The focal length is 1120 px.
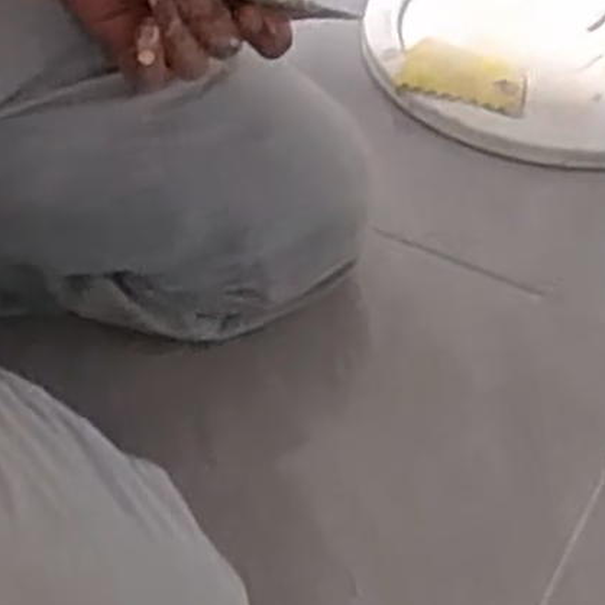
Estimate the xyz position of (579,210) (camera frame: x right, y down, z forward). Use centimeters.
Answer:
(17.9, -5.9, 71.6)

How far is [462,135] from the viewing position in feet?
2.524

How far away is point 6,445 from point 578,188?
17.74 inches

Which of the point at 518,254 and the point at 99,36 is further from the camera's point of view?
the point at 518,254

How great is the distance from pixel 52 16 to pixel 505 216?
32.6cm

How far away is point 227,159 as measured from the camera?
0.570m

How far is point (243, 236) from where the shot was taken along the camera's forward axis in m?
0.583

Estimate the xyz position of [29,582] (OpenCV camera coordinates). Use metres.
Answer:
(-0.092, 0.094, 0.385)

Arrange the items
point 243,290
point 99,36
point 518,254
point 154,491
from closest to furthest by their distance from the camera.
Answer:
point 154,491, point 99,36, point 243,290, point 518,254

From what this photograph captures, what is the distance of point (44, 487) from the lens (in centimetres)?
40.2

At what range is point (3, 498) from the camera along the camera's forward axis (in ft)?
1.270

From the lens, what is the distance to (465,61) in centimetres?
83.6

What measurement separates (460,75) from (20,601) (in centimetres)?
55.8

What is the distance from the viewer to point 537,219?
0.713 m

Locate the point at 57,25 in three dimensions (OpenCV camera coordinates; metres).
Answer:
(-0.112, -0.127, 0.515)

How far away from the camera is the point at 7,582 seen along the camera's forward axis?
382 mm

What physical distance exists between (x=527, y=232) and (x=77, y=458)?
376mm

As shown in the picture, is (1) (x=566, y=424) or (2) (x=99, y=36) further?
(1) (x=566, y=424)

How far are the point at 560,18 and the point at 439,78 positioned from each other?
126 mm

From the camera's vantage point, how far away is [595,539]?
1.864 ft

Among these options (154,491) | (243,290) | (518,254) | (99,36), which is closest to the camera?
(154,491)

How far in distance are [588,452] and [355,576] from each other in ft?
0.473
